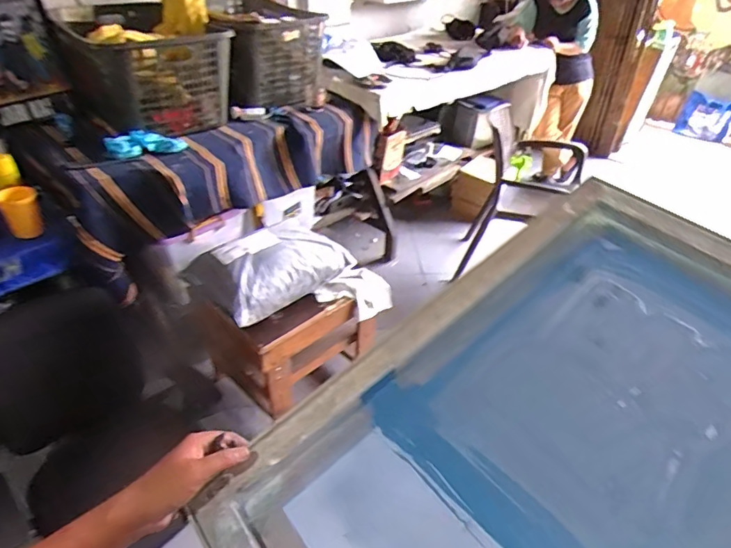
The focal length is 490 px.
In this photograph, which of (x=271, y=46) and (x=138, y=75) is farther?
(x=271, y=46)

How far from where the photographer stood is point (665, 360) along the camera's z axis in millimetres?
536

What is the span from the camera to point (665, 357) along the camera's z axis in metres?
0.539

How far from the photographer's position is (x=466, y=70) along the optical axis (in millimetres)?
2354

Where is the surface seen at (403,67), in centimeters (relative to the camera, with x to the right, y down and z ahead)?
(17.8, -97.4, 228.8)

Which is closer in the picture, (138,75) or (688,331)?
(688,331)

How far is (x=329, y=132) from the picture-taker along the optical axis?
1.833 meters

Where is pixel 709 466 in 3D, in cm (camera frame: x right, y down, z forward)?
(32.8, 18.4, 46.4)

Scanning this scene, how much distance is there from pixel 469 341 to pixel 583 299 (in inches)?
6.07

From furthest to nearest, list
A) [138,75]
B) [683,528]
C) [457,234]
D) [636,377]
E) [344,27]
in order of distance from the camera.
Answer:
[457,234] → [344,27] → [138,75] → [636,377] → [683,528]

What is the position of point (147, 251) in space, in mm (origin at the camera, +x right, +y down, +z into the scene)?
(-714, -74, 1593)

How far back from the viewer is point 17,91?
1.525 m

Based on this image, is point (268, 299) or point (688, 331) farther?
point (268, 299)

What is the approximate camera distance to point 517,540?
45.3 centimetres

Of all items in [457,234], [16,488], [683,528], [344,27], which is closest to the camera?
[683,528]

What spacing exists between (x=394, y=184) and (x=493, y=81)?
2.430 feet

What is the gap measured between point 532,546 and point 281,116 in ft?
5.252

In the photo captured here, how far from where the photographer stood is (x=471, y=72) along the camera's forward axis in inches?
95.35

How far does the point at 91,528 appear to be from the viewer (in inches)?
17.33

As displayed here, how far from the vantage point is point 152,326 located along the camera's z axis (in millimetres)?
1641

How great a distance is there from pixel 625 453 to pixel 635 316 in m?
0.169

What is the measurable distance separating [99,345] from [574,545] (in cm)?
156.0

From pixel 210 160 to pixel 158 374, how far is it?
0.792 metres
